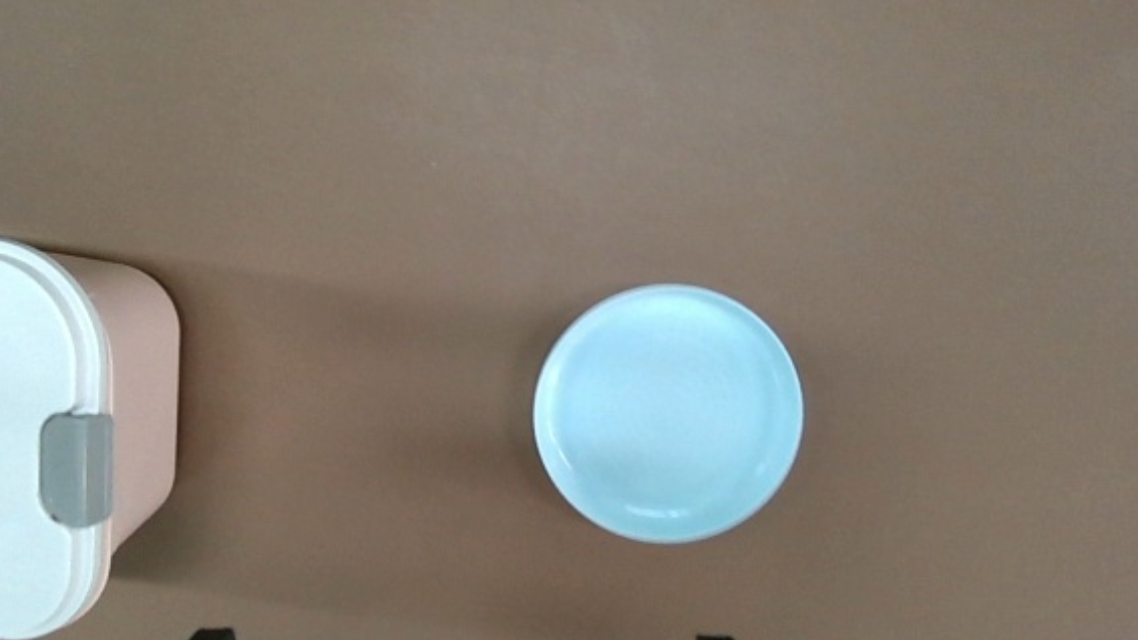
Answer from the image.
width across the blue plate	7.2 inches
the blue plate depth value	21.7 inches
